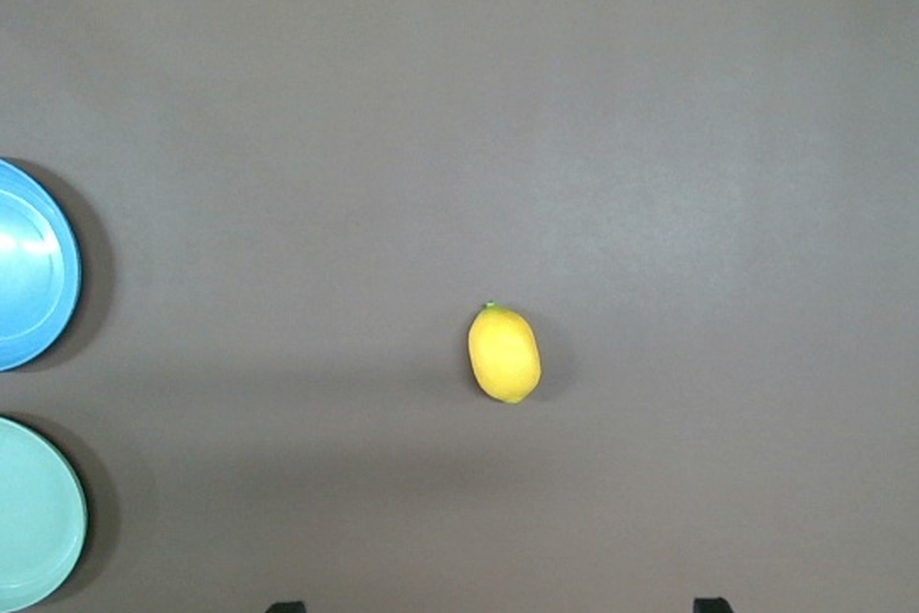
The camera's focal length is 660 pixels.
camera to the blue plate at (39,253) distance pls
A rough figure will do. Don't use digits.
twenty-three inches
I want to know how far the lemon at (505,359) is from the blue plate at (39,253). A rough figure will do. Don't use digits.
seventeen inches
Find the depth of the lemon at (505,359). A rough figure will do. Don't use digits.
twenty-two inches
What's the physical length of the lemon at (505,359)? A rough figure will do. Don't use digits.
four inches
